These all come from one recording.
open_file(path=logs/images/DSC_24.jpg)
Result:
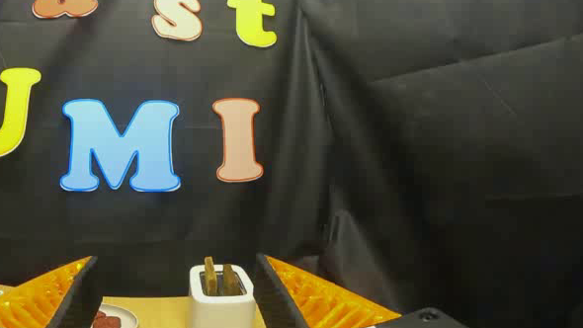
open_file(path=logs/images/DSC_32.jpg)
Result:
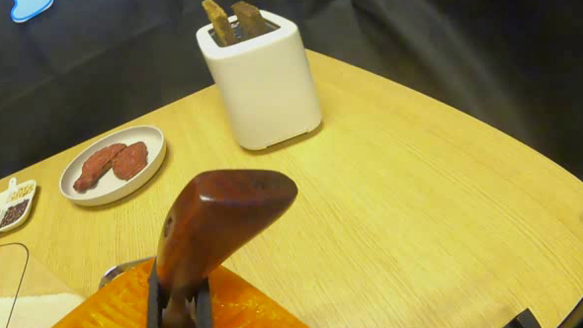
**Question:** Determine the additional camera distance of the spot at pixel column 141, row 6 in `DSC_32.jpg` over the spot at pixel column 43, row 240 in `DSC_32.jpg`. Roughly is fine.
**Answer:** 11 inches.

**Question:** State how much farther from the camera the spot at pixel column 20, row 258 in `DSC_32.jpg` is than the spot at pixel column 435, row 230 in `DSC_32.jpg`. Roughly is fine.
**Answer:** 2 inches.

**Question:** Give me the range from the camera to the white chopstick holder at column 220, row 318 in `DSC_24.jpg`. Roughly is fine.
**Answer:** 20 inches.

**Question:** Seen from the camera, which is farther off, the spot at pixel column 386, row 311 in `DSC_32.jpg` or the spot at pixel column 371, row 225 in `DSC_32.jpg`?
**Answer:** The spot at pixel column 371, row 225 in `DSC_32.jpg`.

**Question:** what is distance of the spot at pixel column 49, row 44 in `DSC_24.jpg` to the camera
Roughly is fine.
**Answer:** 30 inches.

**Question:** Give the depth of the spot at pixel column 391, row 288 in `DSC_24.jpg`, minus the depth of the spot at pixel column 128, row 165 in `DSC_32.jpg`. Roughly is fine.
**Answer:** 22 inches.

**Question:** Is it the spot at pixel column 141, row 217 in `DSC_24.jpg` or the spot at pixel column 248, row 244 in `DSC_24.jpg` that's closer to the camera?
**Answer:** The spot at pixel column 141, row 217 in `DSC_24.jpg`.

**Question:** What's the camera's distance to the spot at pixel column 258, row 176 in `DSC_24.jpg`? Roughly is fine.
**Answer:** 45 inches.

